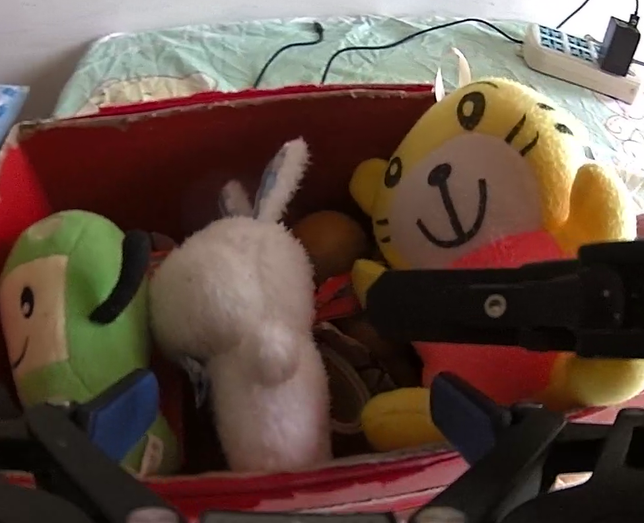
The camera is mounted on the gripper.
distance from camera to the surface at (509, 232)? Reply in plain English.
Maybe 193 mm.
How far into the scene is the surface at (408, 58), counting from the camera? Reply in plain English.
The camera is 536 mm from the surface at (408, 58).
Q: distance between the surface at (635, 434) and the surface at (408, 58)? Reply in plain English.
The distance is about 532 mm.
Is the distance from the camera to the surface at (273, 119) smaller than the distance from the camera to the surface at (118, 430)?
No.
Depth reading at the surface at (596, 101)? Reply in plain English.
The depth is 516 mm.
Give me the depth of the surface at (635, 434). Reply in plain English.
Looks like 79 mm.
